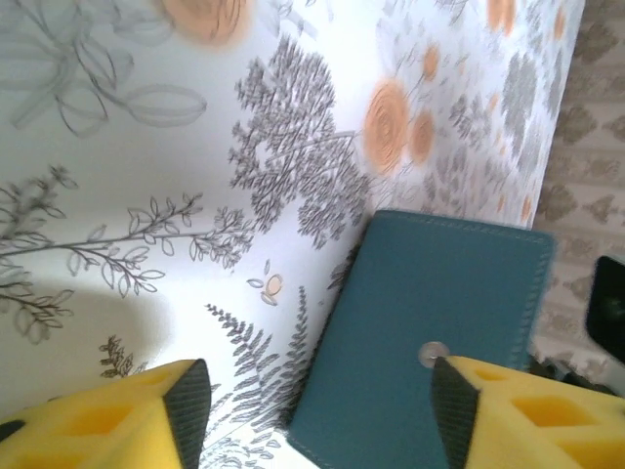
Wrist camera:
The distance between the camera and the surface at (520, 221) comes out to 545 millimetres.
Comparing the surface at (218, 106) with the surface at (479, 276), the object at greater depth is the surface at (479, 276).
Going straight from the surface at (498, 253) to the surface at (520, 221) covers 467 millimetres.
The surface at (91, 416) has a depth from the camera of 69 millimetres.
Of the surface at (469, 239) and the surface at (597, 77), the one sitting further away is the surface at (597, 77).
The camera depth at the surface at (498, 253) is 138 millimetres.
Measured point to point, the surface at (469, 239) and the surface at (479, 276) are 15 millimetres apart.
